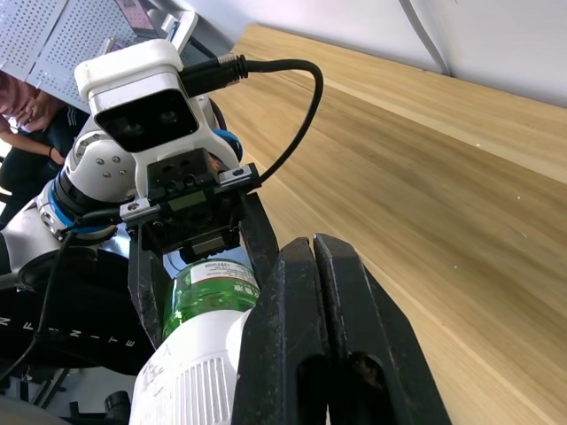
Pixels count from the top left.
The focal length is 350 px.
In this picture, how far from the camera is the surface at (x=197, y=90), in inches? 6.5
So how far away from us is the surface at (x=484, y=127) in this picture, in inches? 11.4
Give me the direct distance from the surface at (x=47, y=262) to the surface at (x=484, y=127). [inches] 15.4
